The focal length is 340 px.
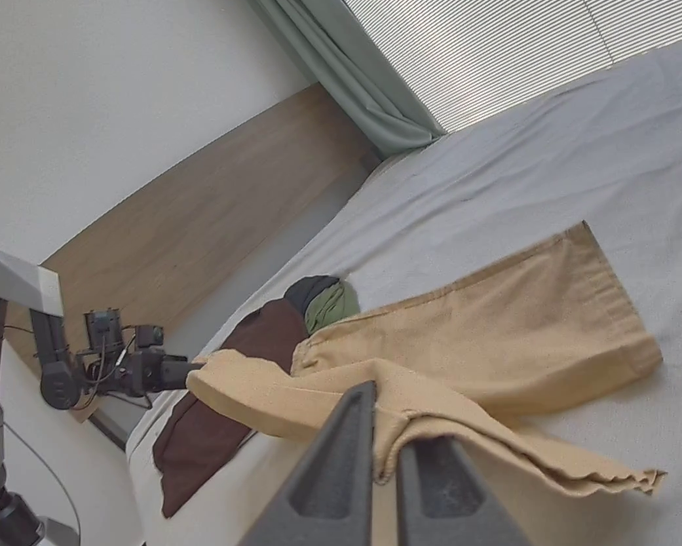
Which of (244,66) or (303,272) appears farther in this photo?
(244,66)

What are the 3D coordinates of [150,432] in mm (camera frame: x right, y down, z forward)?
(-460, 394, 754)

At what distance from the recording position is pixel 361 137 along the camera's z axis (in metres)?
1.457

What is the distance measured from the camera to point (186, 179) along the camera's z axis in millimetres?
1048

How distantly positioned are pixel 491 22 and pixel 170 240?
4.240 ft

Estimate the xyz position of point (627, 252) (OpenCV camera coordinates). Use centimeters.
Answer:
(31.5, -1.1, 29.9)

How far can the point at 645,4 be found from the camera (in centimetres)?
56.4

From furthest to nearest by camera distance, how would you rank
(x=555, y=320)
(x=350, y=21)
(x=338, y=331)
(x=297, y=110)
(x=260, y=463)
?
(x=297, y=110), (x=350, y=21), (x=338, y=331), (x=260, y=463), (x=555, y=320)

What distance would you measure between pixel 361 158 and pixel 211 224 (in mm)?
724

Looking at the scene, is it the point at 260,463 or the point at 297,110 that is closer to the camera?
the point at 260,463

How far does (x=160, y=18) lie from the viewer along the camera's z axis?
1003mm

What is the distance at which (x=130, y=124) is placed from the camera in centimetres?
97.1

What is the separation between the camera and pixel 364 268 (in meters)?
0.733

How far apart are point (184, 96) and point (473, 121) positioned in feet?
3.656

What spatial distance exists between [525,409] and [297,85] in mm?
1452

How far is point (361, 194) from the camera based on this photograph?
4.123 feet

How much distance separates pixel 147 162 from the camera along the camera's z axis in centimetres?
100.3

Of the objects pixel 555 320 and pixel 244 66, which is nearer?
pixel 555 320

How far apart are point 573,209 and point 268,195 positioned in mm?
1010

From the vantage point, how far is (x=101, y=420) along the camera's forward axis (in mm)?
844

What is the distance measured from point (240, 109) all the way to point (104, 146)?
512 mm

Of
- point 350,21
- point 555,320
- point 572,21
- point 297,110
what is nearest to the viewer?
point 555,320

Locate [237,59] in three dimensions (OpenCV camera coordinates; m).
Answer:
(-0.442, -0.835, 1.181)
